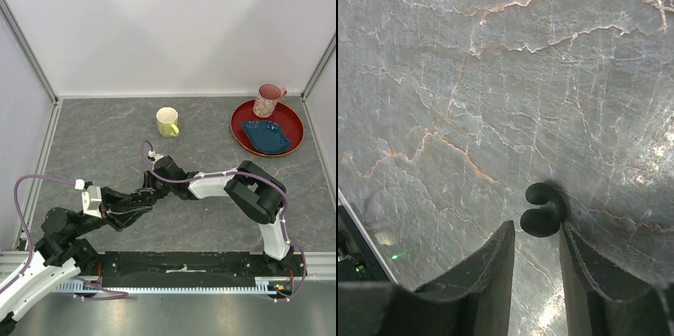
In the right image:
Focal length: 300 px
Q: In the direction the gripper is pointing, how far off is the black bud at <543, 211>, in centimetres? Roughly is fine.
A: 1
